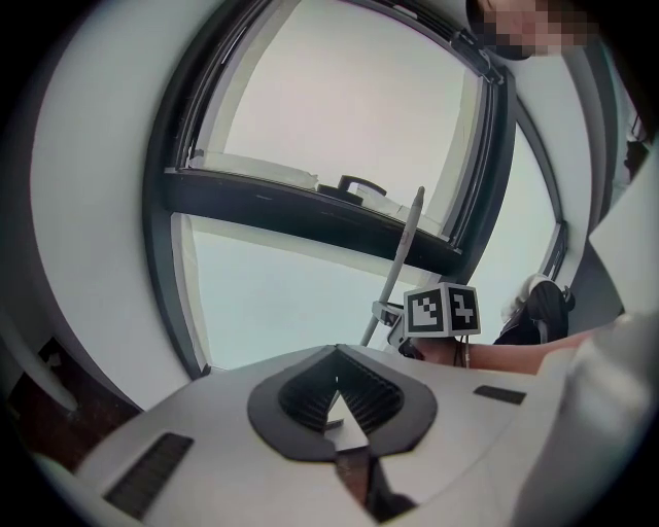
What depth would a depth sensor at the camera report for the surface at column 390, row 300?
21.6 inches
What's the depth of the surface at column 293, row 145 in this frame?
12.6 inches
For the log: distance between the surface at column 378, row 153 and the surface at column 293, row 145?
8.6 inches
Report the depth value at the surface at column 378, row 153.
13.8 inches
Depth reading at the surface at column 303, row 163?
13.4 inches
Which object, the surface at column 432, row 170 or the surface at column 400, row 297, has more distance to the camera?
The surface at column 400, row 297
Estimate the distance between the camera and the surface at column 362, row 209.
13.9 inches
